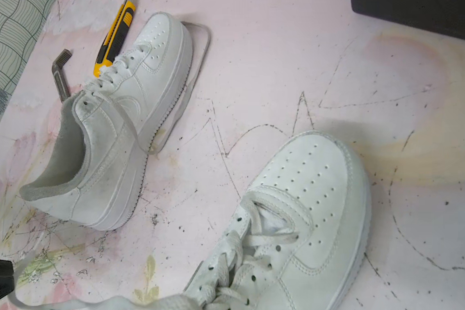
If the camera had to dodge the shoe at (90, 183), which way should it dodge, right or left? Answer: right
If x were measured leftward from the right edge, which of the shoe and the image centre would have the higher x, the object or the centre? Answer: the object
